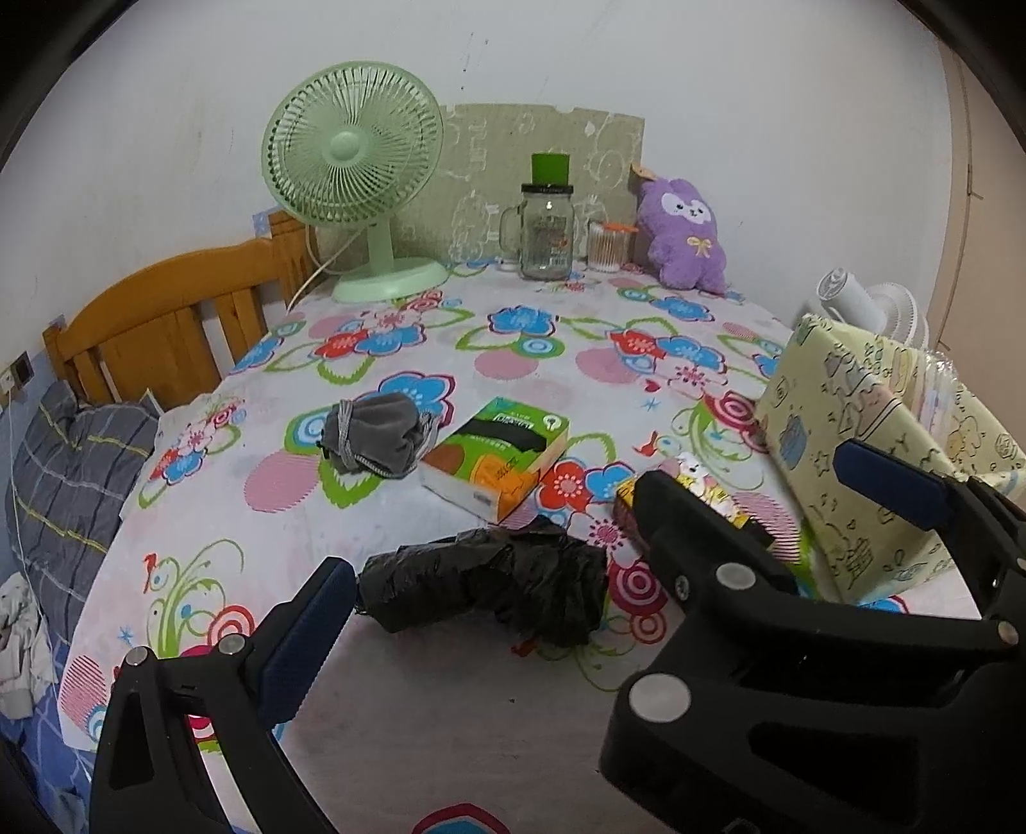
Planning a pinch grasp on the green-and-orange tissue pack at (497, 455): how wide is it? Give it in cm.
7.5 cm
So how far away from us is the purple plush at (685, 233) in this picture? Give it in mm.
495 mm
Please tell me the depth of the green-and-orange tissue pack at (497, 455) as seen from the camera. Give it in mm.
198 mm
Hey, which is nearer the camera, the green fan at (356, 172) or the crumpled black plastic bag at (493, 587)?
the crumpled black plastic bag
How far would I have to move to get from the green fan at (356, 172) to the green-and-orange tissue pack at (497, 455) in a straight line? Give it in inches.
14.6 in
